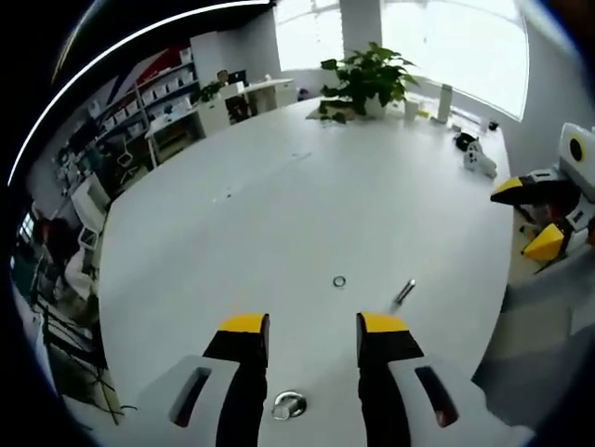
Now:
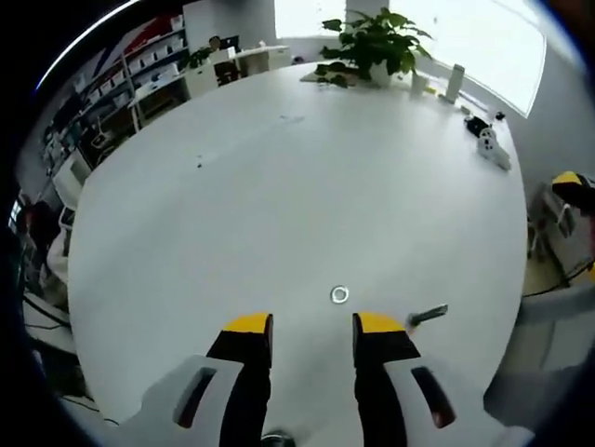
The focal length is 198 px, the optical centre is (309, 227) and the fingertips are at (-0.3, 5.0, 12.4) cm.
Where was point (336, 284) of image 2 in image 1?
[338, 276]
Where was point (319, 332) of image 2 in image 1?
[325, 311]
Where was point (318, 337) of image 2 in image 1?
[324, 314]
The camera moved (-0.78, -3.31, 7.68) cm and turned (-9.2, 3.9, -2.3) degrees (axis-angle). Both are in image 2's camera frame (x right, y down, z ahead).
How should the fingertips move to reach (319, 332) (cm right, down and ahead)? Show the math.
In image 1: (325, 311)
Lens distortion: small
Corrected for the turn = (325, 311) rotated by (9.2, -3.9, 2.3) degrees = (308, 276)
Shift in y = 276 - 332 = -56 px
Pixels from centre = 276 - 227 = 49 px
Depth = (focal length × move down - pixels from centre × move ahead) / shift = (198 × (-3.31) - 49 × 7.68) / (-56) = (-655.38 - 376.32) / (-56) = -1031.7 / (-56) = 18.4 cm
Right of the camera ≈ 1.0 cm
Down from the camera ≈ 10.9 cm
From the fingertips = (right, down, depth) - fingertips = (1.0, 10.9, 18.4) - (-0.3, 5.0, 12.4) = (1.3, 5.9, 6.0) cm
If I closed now, would that point be between the fingertips? no
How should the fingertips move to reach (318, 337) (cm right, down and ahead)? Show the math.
In image 1: (324, 314)
Lens distortion: noticeable, but triangulation still works here
Corrected for the turn = (324, 314) rotated by (9.2, -3.9, 2.3) degrees = (307, 278)
Shift in y = 278 - 337 = -59 px
Pixels from centre = 278 - 227 = 51 px
Depth = (focal length × move down - pixels from centre × move ahead) / shift = (198 × (-3.31) - 51 × 7.68) / (-59) = (-655.38 - 391.68) / (-59) = -1047.06 / (-59) = 17.7 cm
Right of the camera ≈ 0.9 cm
Down from the camera ≈ 11.0 cm
From the fingertips = (right, down, depth) - fingertips = (0.9, 11.0, 17.7) - (-0.3, 5.0, 12.4) = (1.2, 6.0, 5.3) cm
If I closed now, would that point be between the fingertips? no
